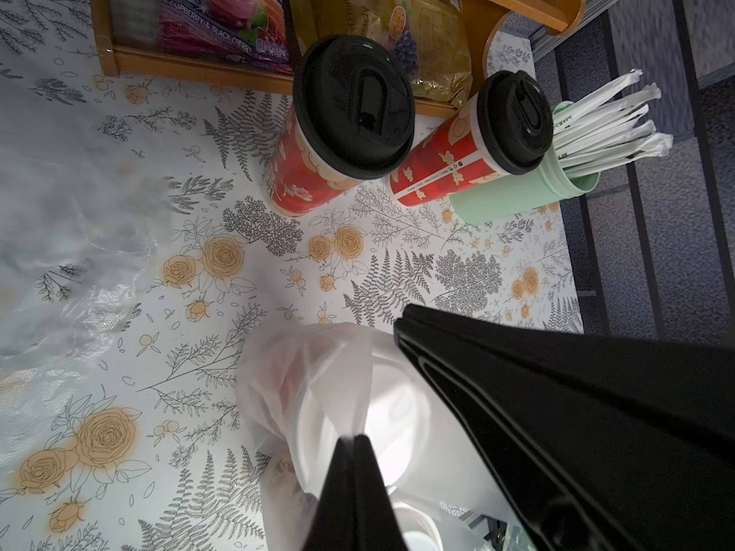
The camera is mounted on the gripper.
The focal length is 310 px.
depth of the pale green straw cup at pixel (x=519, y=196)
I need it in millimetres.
The camera is 406 millimetres from the pale green straw cup at pixel (x=519, y=196).
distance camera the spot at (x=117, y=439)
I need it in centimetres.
24.9 centimetres.
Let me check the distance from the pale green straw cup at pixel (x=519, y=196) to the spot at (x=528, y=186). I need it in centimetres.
Roughly 1.7 centimetres in a straight line.
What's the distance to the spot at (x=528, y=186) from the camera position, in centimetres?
That's 39.1 centimetres.
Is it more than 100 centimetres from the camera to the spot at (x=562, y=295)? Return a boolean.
false
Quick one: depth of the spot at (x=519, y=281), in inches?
I'd say 21.8 inches.
